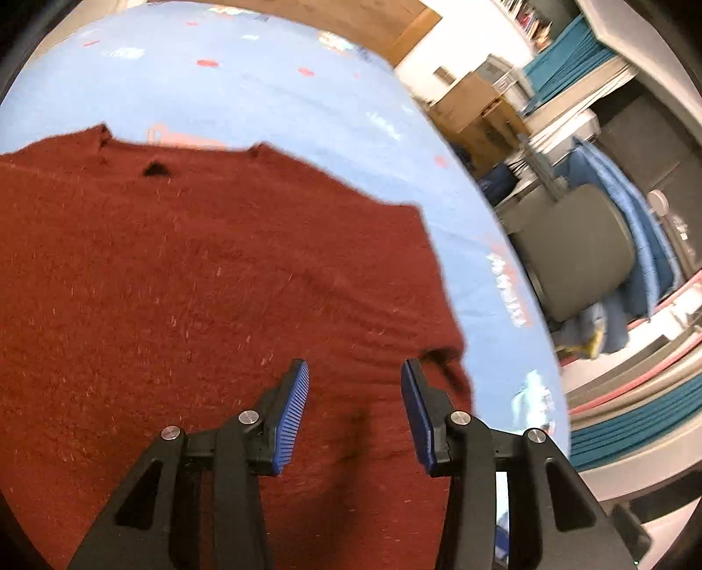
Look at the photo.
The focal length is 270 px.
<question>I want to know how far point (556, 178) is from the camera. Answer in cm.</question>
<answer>104.7 centimetres</answer>
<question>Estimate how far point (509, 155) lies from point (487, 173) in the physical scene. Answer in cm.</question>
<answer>34.4 centimetres</answer>
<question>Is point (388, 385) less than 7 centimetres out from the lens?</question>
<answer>No</answer>
